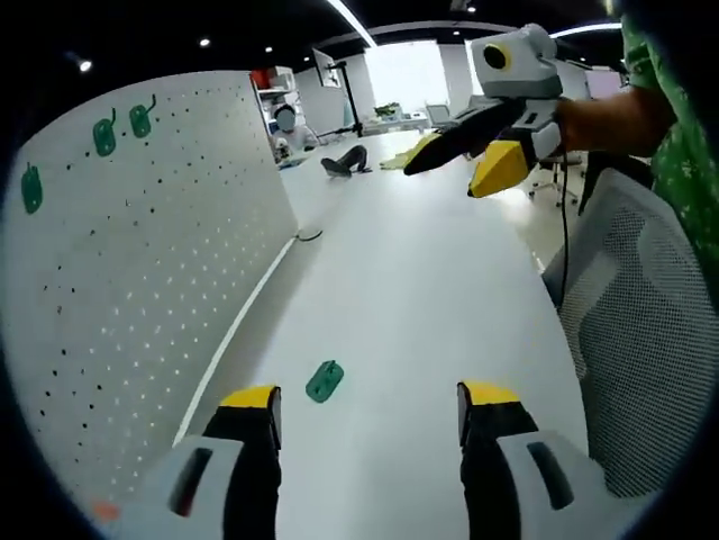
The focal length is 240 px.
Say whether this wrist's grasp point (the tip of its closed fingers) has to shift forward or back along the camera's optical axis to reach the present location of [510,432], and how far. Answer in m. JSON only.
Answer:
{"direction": "back", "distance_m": 0.070}

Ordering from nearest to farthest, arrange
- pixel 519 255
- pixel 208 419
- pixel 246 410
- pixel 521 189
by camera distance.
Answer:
pixel 246 410 → pixel 208 419 → pixel 519 255 → pixel 521 189

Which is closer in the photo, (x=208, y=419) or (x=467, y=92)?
(x=208, y=419)

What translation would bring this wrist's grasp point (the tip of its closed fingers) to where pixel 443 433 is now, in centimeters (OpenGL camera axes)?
(6.7, -8.1, -3.5)

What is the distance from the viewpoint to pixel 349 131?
5.784ft

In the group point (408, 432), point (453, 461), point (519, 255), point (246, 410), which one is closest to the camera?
point (246, 410)

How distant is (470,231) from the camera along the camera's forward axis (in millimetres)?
371

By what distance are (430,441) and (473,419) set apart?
125 mm

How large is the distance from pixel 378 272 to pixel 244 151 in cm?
29.5

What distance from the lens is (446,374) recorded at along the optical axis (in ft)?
0.662

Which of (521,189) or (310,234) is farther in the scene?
(521,189)

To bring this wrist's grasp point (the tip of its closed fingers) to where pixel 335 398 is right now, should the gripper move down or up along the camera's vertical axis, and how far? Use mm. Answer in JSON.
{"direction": "down", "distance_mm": 68}

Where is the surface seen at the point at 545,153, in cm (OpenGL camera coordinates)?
(12.8, 8.7, -11.6)

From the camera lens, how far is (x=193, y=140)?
0.694ft

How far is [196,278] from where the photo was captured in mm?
241

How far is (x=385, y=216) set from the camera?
469 mm

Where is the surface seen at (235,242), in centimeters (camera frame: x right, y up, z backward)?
(-19.3, 4.9, -31.2)

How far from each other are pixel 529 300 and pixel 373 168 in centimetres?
71.4

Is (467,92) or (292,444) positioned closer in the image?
(292,444)

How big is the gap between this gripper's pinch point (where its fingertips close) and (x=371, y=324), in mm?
146

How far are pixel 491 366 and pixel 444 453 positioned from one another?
3.74 inches

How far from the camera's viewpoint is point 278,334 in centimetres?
28.4

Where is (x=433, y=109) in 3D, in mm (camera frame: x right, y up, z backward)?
(1027, 2523, -2868)

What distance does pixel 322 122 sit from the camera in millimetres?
4253

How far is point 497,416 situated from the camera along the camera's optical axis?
0.064 m

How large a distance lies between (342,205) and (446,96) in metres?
5.443
